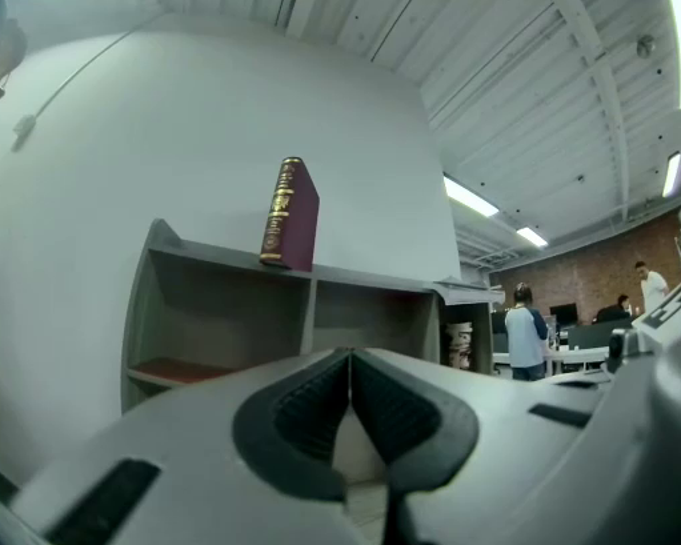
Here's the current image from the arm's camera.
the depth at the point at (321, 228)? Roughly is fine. 56 centimetres.
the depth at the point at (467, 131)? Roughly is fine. 142 centimetres.
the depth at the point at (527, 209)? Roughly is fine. 248 centimetres.
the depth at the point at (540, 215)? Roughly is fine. 255 centimetres.
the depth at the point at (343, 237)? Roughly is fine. 58 centimetres.
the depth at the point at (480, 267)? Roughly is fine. 457 centimetres.
